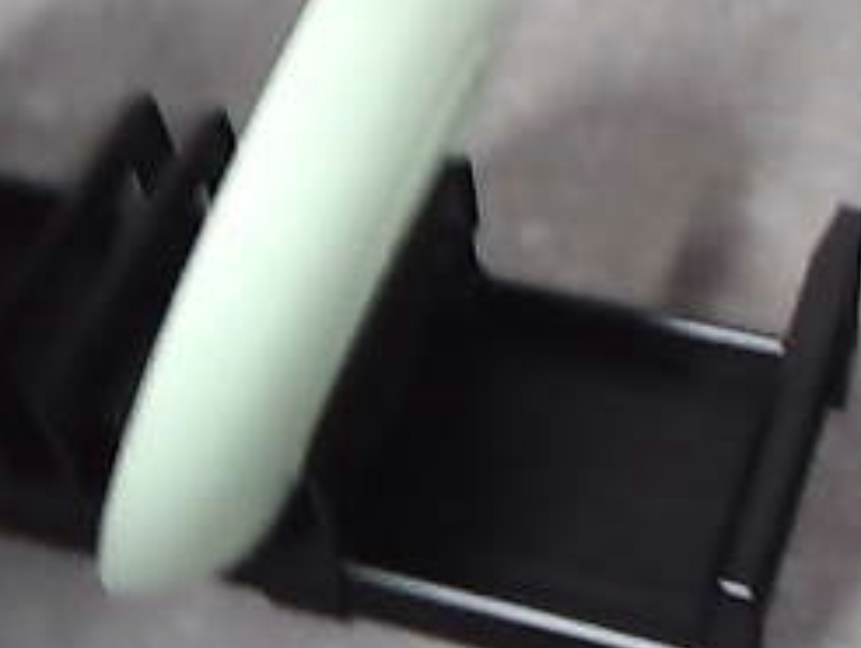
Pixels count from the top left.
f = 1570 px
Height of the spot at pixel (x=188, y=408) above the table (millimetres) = 148
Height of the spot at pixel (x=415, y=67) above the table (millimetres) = 171
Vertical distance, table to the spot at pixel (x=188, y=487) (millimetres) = 128
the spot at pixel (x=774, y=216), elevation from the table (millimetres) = 0
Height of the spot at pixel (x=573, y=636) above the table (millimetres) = 18
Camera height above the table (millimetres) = 391
